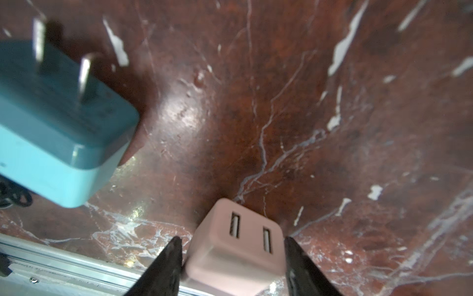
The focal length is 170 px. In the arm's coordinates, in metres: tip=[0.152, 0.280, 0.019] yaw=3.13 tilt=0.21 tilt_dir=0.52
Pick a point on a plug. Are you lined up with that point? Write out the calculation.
Plug: at (235, 260)
Where the gripper would land: (228, 244)
Offset right in the image ≈ 0.006 m
Offset up in the image ≈ 0.017 m (measured in the arm's xy plane; from this camera angle, the point appears below the landing spot)
Image right, in the arm's axes = (cos(yaw), sin(yaw)) = (cos(3.13), sin(3.13)) = (-1.000, 0.012)
Image up, in the arm's axes = (-sin(yaw), cos(yaw)) = (-0.012, -1.000)
Move = offset right * image right + offset up * image up = 0.006 * (-1.000, 0.012) + 0.017 * (-0.012, -1.000) = (-0.006, -0.017) m
Goal = tip + move = (0.152, 0.280) + (-0.006, -0.017) = (0.146, 0.263) m
Distance to move = sqrt((-0.006)^2 + (-0.017)^2) = 0.018 m
Lined up (within 0.02 m)? 0.018 < 0.02, so yes
